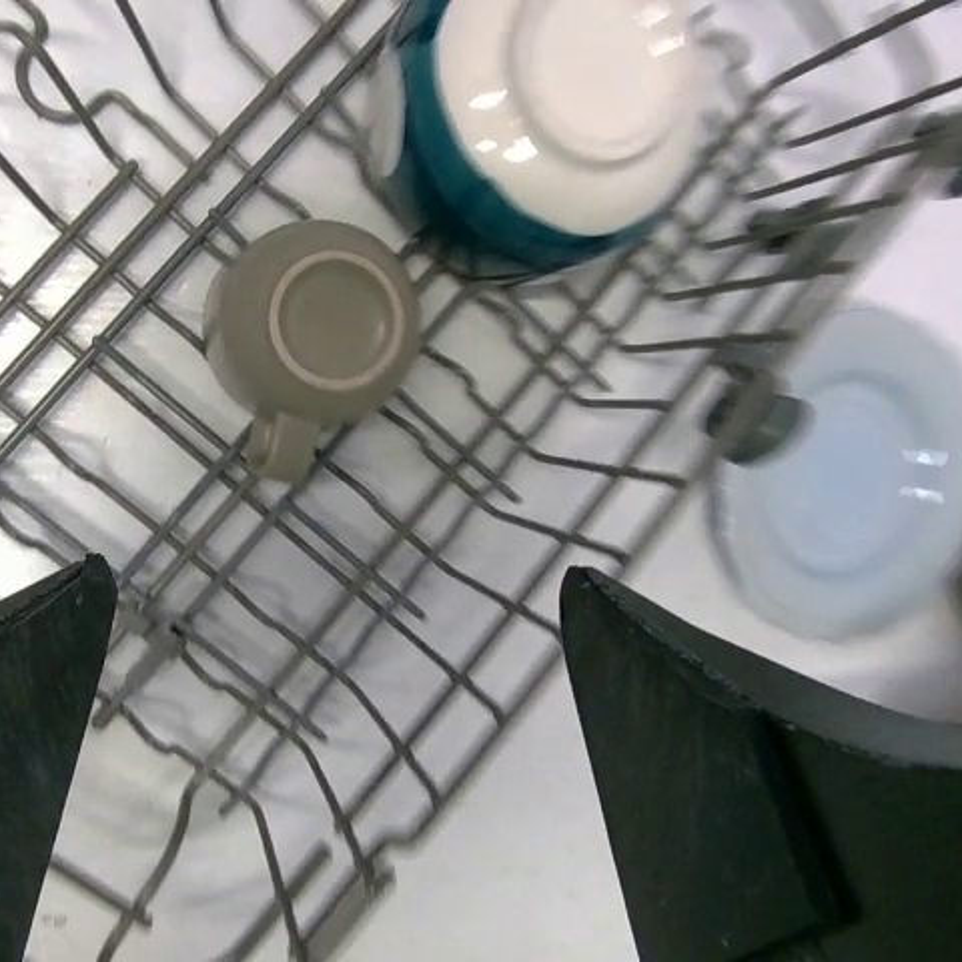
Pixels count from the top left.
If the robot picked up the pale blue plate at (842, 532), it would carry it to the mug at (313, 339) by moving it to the left in the frame.
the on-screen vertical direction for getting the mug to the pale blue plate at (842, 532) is down
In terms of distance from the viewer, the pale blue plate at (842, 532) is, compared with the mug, farther.
